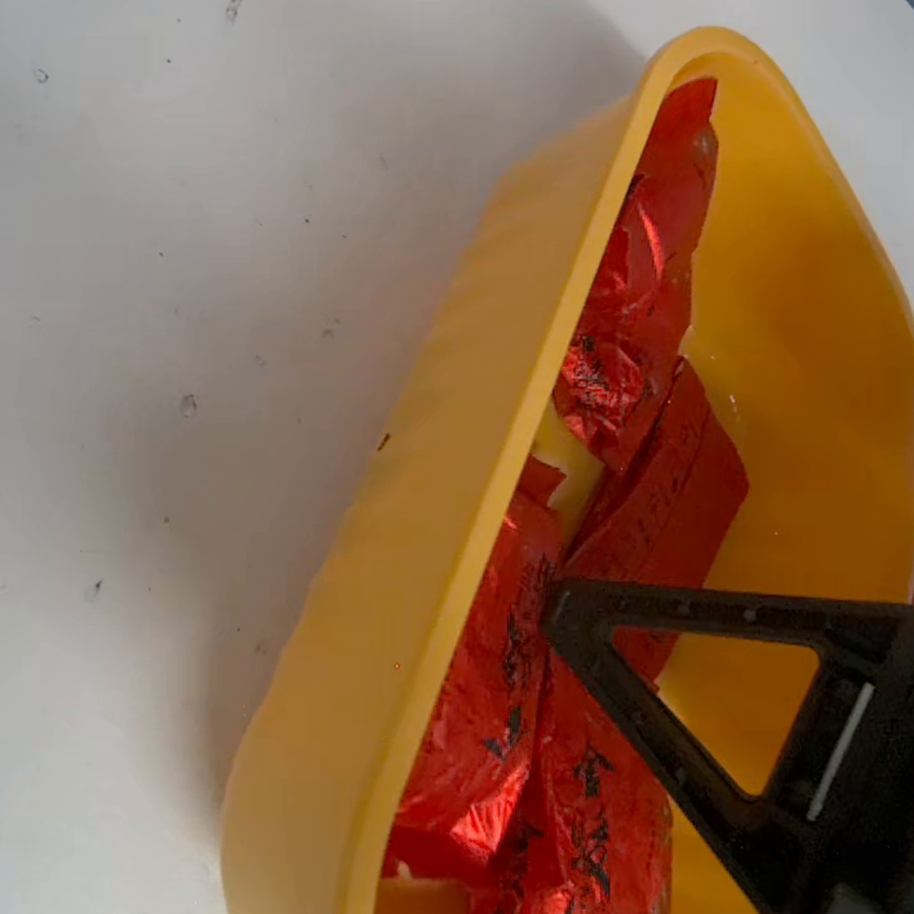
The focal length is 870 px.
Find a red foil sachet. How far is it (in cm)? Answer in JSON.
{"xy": [631, 327], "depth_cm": 22.3}
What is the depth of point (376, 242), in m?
0.255
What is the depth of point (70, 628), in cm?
19.8
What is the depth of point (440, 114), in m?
0.274
